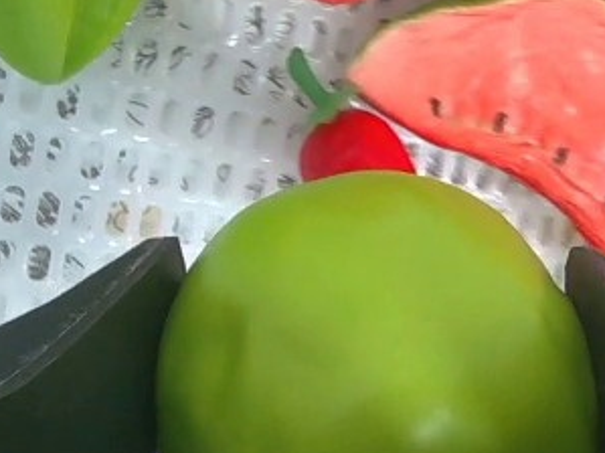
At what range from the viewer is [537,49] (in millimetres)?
209

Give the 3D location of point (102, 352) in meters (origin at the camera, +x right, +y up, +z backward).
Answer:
(-0.026, -0.016, -0.109)

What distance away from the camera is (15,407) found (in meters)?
0.09

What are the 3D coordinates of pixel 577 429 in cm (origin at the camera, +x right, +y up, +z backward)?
(3.9, -2.9, -11.1)

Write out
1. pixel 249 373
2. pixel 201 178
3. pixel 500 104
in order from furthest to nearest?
1. pixel 201 178
2. pixel 500 104
3. pixel 249 373

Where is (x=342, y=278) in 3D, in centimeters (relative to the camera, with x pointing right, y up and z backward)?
(0.6, -0.7, -11.4)

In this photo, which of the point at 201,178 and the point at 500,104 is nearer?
the point at 500,104

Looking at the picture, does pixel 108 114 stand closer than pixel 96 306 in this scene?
No

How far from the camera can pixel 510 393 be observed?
0.10 meters

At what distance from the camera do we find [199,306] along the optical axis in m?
0.12

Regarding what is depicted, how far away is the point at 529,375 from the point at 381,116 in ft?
0.45

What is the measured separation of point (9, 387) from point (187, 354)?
36mm

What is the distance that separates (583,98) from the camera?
0.689ft

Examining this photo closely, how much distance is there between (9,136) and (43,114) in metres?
0.01

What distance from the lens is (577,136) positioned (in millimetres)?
214

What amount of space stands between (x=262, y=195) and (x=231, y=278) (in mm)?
128

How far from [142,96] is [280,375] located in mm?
143

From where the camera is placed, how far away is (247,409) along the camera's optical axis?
0.359 ft

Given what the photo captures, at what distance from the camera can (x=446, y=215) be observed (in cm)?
12.3

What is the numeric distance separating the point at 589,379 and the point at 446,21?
0.415 ft

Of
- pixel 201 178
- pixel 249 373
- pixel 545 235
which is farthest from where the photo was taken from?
pixel 545 235

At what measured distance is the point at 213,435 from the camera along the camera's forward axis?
0.11 metres

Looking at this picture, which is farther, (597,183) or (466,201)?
(597,183)
